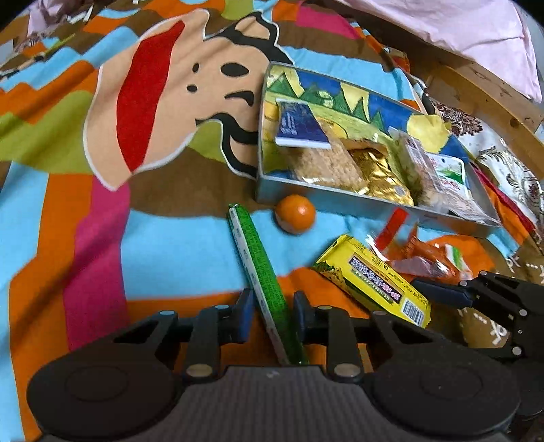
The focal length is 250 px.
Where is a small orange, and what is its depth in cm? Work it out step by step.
Location: (295, 212)
Endpoints: (283, 198), (307, 230)
Size in pixels = √((307 - 283)² + (230 - 198)²) = 40 px
Actual size ≈ 3.1 cm
Depth = focal length · actual size / size in pixels = 250 · 3.1 / 40 = 19.4 cm
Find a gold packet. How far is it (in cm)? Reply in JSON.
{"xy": [369, 155], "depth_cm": 25.9}
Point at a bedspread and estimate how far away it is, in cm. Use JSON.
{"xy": [129, 115], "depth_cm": 19.4}
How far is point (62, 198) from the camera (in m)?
0.13
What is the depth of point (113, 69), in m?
0.17
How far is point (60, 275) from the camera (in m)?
0.10
